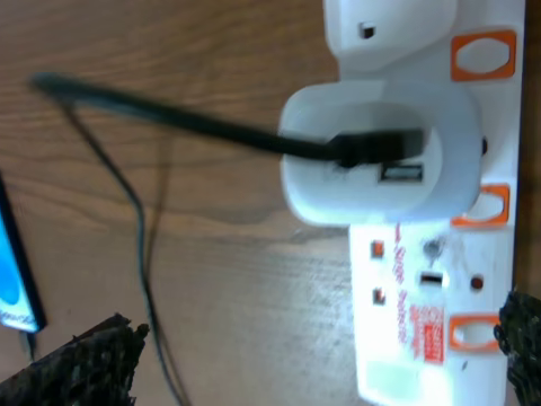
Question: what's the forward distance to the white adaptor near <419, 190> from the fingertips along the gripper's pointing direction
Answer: 3.3 cm along the approach axis.

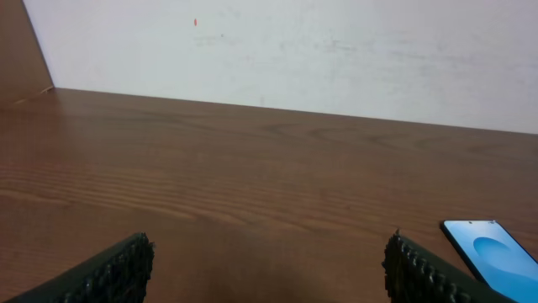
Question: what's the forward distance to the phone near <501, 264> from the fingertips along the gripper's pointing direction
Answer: 13.5 cm along the approach axis.

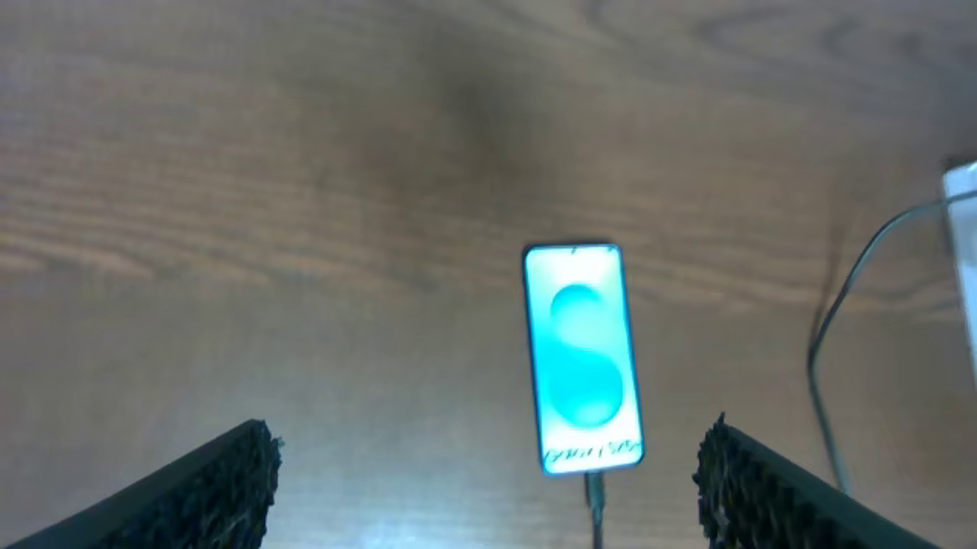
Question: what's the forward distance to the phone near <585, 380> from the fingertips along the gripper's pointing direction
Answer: 20.8 cm along the approach axis.

